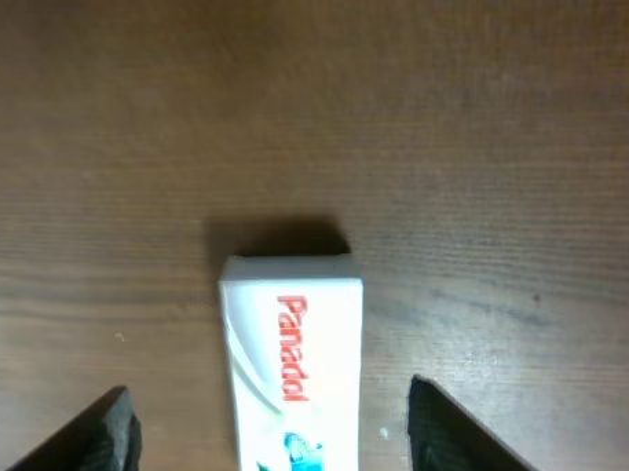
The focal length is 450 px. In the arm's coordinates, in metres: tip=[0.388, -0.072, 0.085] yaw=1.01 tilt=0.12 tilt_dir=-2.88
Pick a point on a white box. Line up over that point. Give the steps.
White box: pixel (291, 296)
Spot straight below the gripper: (269, 275)
Offset right in the picture ~ 0.007 m
Offset up in the picture ~ -0.006 m
Picture right, in the arm's axes = (cos(yaw), sin(yaw)) = (cos(1.01), sin(1.01)) = (0.532, 0.847)
Picture up, in the arm's axes = (-sin(yaw), cos(yaw)) = (-0.847, 0.532)
Move = offset right * picture right + offset up * picture up = 0.007 * (0.532, 0.847) + (-0.006) * (-0.847, 0.532) = (0.009, 0.003) m
New position = tip + move = (0.388, -0.072) + (0.009, 0.003) = (0.397, -0.069) m
Length of the move = sqrt(0.009**2 + 0.003**2) = 0.009 m
Lined up to begin with (within 0.02 m)? 0.009 < 0.02, so yes
